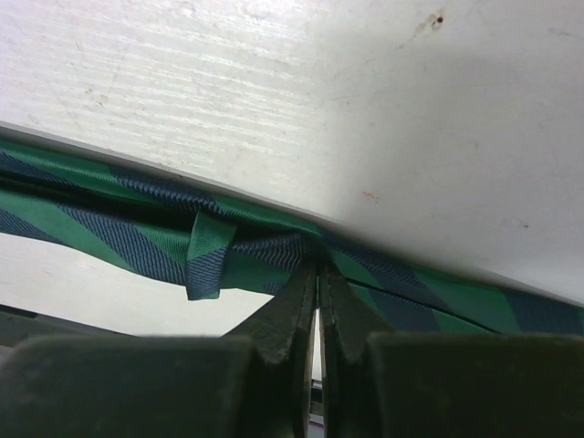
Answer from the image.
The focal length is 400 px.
In this image, which is closer: point (x=398, y=248) or point (x=425, y=113)? Answer: Point (x=425, y=113)
Is point (x=27, y=305) nearer the camera than point (x=5, y=41) is? Answer yes or no. Answer: No
Has point (x=297, y=151) got more than 6 cm of space between it and the camera? Answer yes or no. Answer: Yes
Which is at less depth: point (x=566, y=349) or point (x=582, y=191)? Answer: Point (x=566, y=349)
Point (x=398, y=248) from point (x=297, y=151), distance? Answer: 5.2 cm
